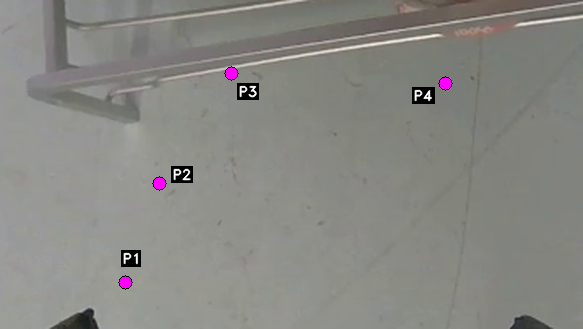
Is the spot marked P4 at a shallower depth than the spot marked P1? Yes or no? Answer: yes
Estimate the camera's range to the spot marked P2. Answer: Around 41.6 cm.
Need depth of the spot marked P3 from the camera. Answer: I'd estimate 40.3 cm.
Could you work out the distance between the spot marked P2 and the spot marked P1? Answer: Close to 6.4 cm.
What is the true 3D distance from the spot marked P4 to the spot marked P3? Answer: Roughly 12.0 cm.
